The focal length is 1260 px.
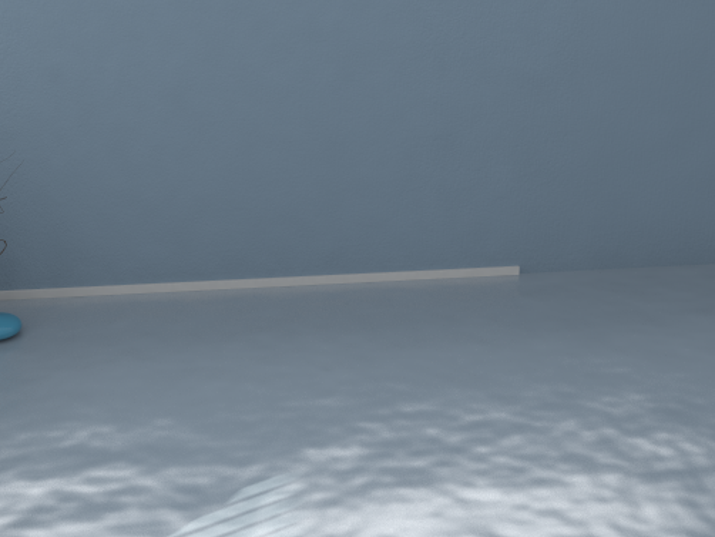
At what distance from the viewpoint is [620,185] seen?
288 inches

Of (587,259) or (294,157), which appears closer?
(294,157)

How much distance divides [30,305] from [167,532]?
2.43 meters

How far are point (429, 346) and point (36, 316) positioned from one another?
2133mm

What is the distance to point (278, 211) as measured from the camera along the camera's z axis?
23.2 ft

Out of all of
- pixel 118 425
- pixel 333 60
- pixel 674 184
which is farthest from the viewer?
pixel 674 184

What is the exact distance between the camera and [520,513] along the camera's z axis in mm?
5074

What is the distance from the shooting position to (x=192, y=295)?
711cm

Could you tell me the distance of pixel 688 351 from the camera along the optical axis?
6469 mm

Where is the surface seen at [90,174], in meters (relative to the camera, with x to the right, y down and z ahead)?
(-1.44, -0.51, 6.85)

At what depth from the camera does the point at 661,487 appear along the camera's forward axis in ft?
17.2

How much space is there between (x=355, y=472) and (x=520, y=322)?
5.82 feet

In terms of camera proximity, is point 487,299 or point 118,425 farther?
point 487,299

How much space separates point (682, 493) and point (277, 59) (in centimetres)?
312

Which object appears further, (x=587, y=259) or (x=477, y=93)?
(x=587, y=259)

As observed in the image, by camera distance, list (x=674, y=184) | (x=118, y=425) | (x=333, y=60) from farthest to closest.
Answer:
1. (x=674, y=184)
2. (x=333, y=60)
3. (x=118, y=425)

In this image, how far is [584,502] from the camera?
5.15 m

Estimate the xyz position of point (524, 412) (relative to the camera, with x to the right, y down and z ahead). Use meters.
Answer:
(0.78, 0.67, 5.86)

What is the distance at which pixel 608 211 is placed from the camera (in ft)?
24.1

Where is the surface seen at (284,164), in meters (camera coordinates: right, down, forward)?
(-0.40, -0.57, 6.98)

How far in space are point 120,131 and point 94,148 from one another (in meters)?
0.17

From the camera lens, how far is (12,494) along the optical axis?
520 centimetres

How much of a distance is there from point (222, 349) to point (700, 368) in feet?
7.91
